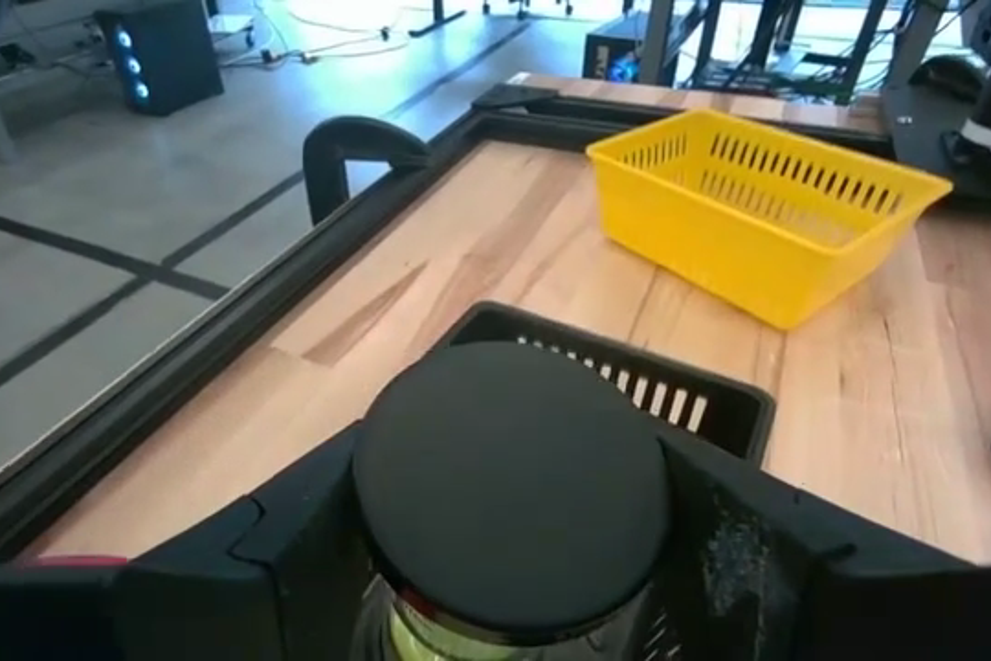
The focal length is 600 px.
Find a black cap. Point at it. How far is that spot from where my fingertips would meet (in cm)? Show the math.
Where the fingertips would meet: pixel (508, 440), depth ≈ 11.0 cm
Black cap: pixel (509, 467), depth ≈ 8.3 cm
Ahead = object depth − fingertip depth = 8.3 − 11.0 = -2.7 cm
Right of the fingertips ≈ -0.2 cm
Down from the fingertips ≈ -0.1 cm
Straight-line distance = √(ahead² + right² + down²) = √((-2.7)² + (-0.2)² + (-0.1)²) = 2.7 cm
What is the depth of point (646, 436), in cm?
9.2
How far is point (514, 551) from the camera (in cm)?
7.5
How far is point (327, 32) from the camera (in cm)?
424.7
